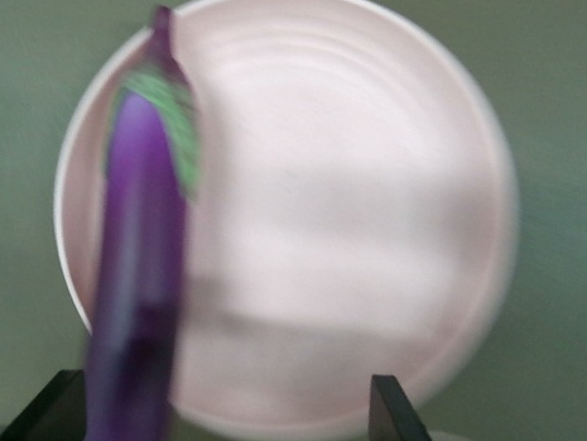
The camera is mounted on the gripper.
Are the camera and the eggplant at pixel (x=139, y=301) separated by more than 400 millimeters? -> no
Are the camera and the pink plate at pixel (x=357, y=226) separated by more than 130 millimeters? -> yes
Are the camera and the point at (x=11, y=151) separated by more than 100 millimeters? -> yes
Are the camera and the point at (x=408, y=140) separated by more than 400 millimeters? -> no
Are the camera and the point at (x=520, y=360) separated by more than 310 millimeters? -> no
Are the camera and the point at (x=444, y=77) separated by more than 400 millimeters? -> no
